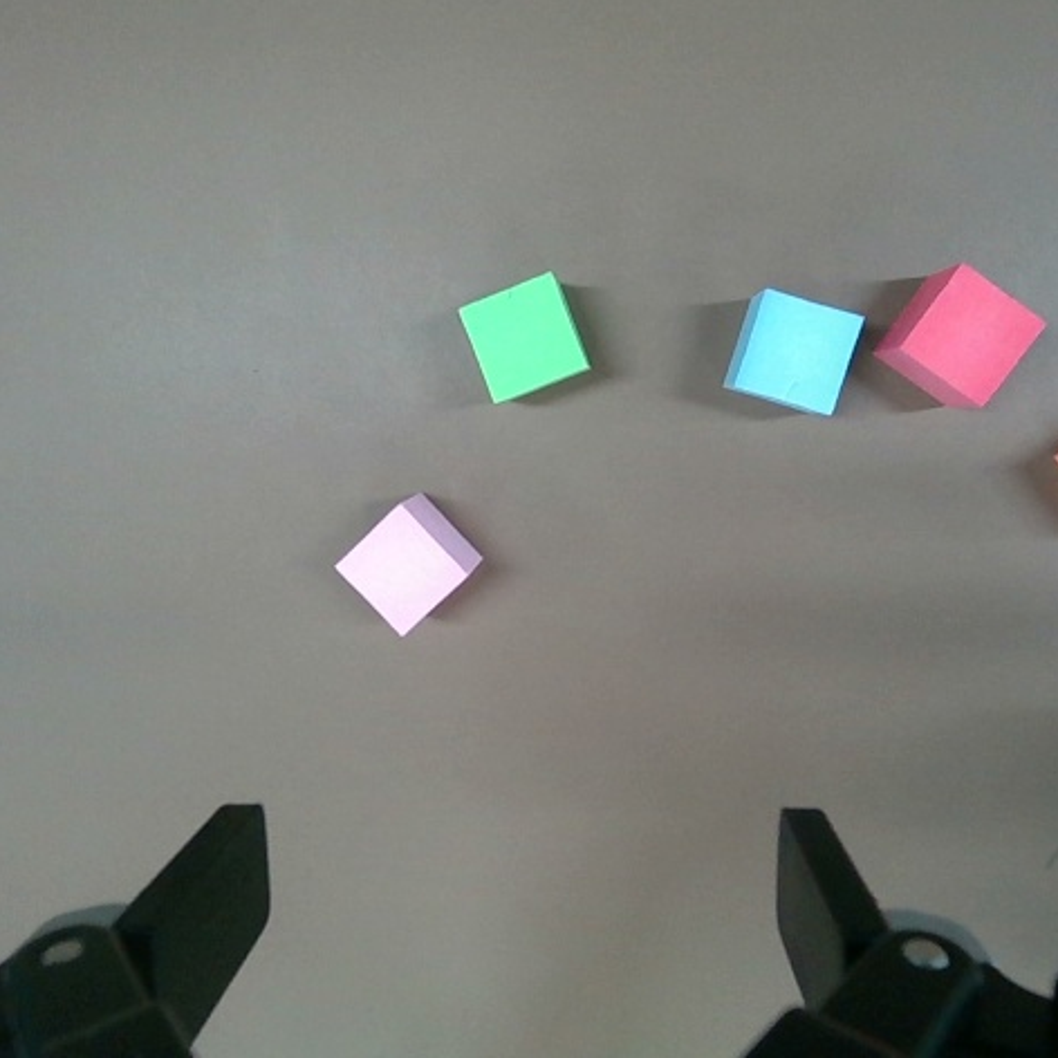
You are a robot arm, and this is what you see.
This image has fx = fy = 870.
> Does the left side of the frame lie nearer to the pink cube @ (960, 335) than the right side does?
no
> In a left-to-right mirrored copy of this picture, which half holds the pink cube @ (960, 335): left or right?
left
